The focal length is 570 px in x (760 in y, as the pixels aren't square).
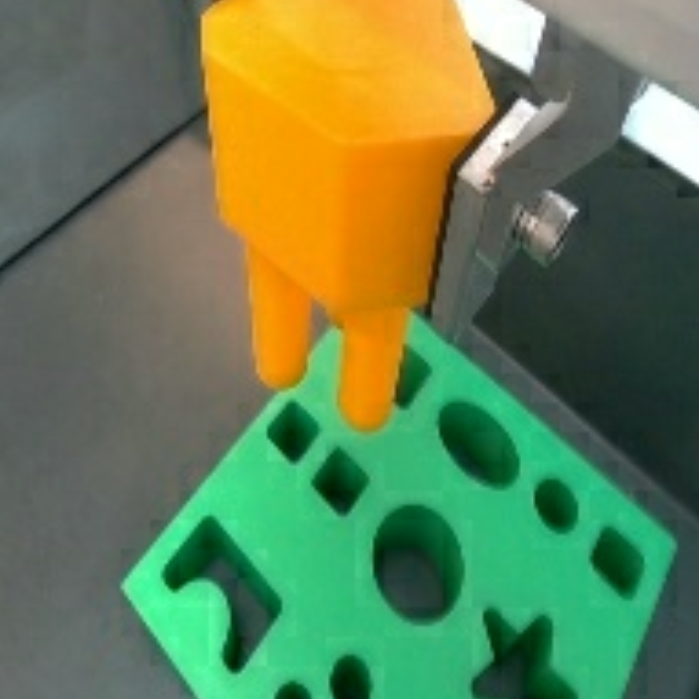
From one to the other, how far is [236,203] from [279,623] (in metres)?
0.215

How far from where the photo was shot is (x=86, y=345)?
1.428 ft

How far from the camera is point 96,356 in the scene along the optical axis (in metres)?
0.431

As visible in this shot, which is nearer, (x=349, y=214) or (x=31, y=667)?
(x=349, y=214)

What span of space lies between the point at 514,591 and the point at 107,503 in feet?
0.861

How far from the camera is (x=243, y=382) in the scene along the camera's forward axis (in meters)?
0.431

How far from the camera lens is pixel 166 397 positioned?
0.420 meters

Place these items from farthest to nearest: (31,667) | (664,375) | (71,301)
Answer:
(71,301) > (664,375) > (31,667)

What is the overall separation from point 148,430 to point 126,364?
0.049 meters

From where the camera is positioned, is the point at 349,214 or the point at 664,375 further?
the point at 664,375

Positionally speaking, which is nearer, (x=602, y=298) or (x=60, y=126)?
(x=602, y=298)

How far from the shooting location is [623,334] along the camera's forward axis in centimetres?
38.6

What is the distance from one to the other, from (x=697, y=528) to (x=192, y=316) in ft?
1.264

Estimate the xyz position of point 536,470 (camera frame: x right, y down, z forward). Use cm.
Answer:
(11.5, 5.6, 36.3)

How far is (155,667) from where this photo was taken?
341mm

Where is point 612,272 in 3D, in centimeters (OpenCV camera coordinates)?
(16.7, -3.7, 37.0)

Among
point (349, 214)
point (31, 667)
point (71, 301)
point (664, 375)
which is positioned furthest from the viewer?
point (71, 301)

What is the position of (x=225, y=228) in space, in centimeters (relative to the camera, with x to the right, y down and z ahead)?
(-11.1, -8.1, 49.9)

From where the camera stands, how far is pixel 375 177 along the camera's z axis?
118 millimetres

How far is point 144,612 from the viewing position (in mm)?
307

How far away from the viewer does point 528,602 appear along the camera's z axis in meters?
0.327

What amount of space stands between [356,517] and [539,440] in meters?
0.125

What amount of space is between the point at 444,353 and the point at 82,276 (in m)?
0.301
